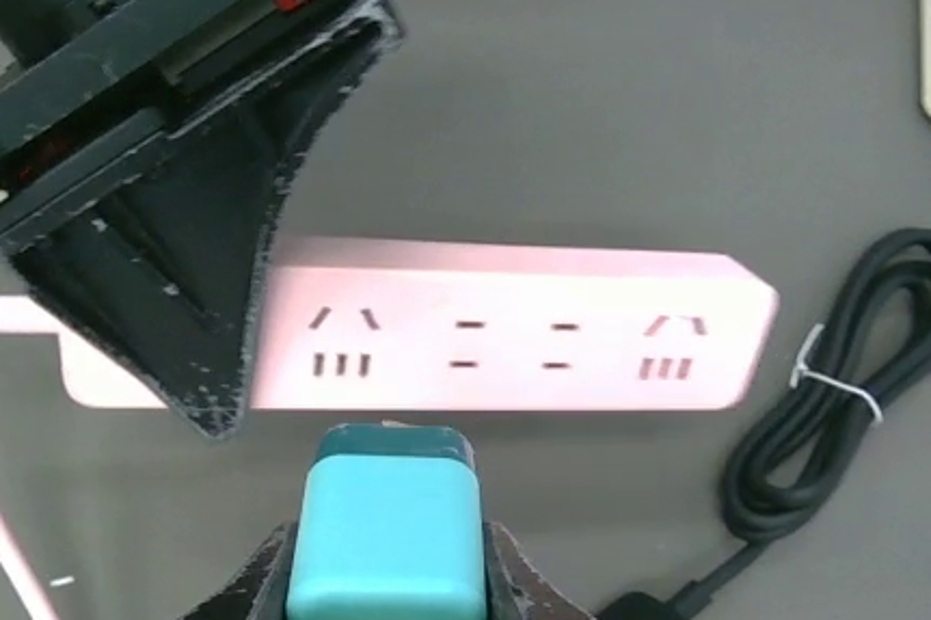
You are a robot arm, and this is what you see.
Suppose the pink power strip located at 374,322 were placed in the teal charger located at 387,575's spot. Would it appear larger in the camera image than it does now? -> yes
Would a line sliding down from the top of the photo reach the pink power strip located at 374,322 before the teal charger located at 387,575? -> yes
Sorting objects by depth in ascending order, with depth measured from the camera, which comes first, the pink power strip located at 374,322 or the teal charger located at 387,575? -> the teal charger
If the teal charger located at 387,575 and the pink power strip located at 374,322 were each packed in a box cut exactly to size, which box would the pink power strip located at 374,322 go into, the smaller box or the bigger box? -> the bigger box
